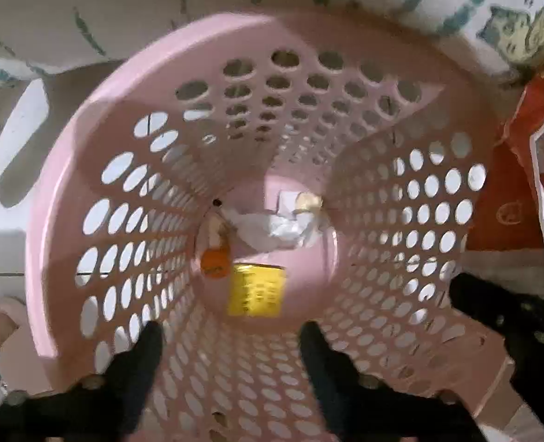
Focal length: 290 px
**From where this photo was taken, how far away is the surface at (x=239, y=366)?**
21.9 centimeters

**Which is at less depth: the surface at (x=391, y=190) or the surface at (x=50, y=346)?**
the surface at (x=50, y=346)

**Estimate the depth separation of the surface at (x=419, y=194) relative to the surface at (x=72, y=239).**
11.1 centimeters

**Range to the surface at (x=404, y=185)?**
19.5 centimeters

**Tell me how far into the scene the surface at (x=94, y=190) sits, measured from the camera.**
8.9 centimeters

